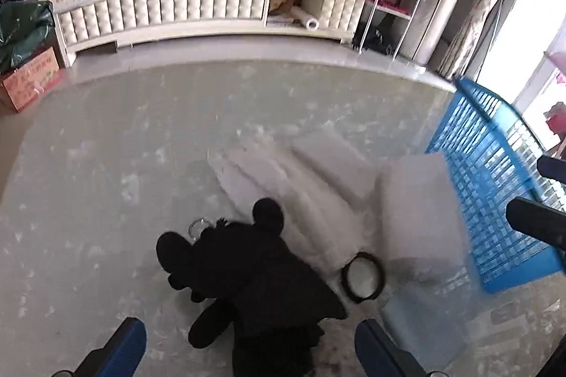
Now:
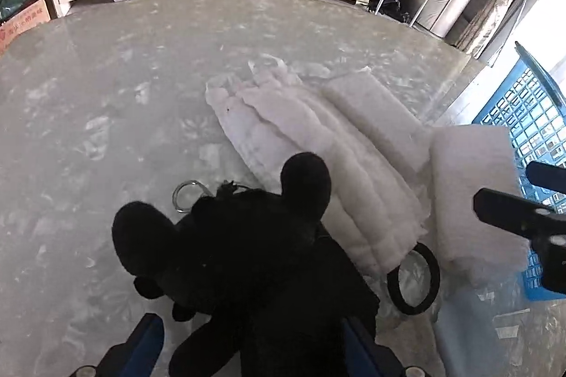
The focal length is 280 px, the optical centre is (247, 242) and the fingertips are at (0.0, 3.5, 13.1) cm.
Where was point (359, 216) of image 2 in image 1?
[311, 235]
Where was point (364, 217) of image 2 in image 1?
[314, 235]
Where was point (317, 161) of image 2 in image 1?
[273, 203]
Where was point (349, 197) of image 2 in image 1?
[303, 223]
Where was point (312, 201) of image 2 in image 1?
[273, 228]
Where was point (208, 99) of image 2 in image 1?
[209, 162]
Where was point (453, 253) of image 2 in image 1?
[395, 256]
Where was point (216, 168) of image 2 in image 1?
[217, 209]
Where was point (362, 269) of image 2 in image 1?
[317, 271]
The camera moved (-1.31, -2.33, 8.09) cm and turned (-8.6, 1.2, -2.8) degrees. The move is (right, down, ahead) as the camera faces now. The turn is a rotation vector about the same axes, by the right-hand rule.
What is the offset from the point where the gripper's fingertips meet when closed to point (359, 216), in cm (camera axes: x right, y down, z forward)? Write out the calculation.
In image 1: (311, 235)
Lens distortion: too large to triangulate
Depth by eye ≈ 15.1 cm
Right of the camera ≈ 6.4 cm
Down from the camera ≈ -1.5 cm
From the fingertips = (right, down, depth) − fingertips = (6.4, -1.5, 15.1) − (0.0, 3.5, 13.1) = (6.4, -5.0, 2.0) cm
Between the fingers? no
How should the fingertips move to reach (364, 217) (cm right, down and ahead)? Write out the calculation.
In image 1: (314, 235)
Lens distortion: too large to triangulate
Depth by eye ≈ 15.0 cm
Right of the camera ≈ 6.7 cm
Down from the camera ≈ -1.4 cm
From the fingertips = (right, down, depth) − fingertips = (6.7, -1.4, 15.0) − (0.0, 3.5, 13.1) = (6.7, -4.9, 1.9) cm
Between the fingers? no
